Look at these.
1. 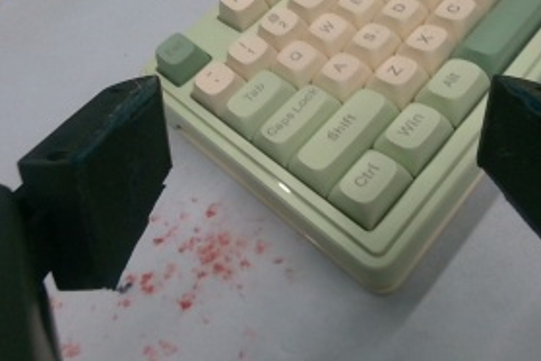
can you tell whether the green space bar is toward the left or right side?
right
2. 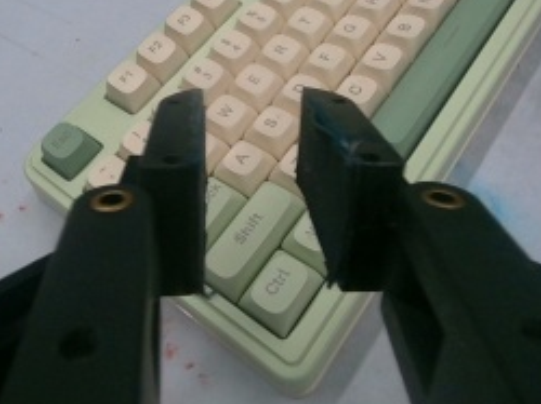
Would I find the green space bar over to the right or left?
right
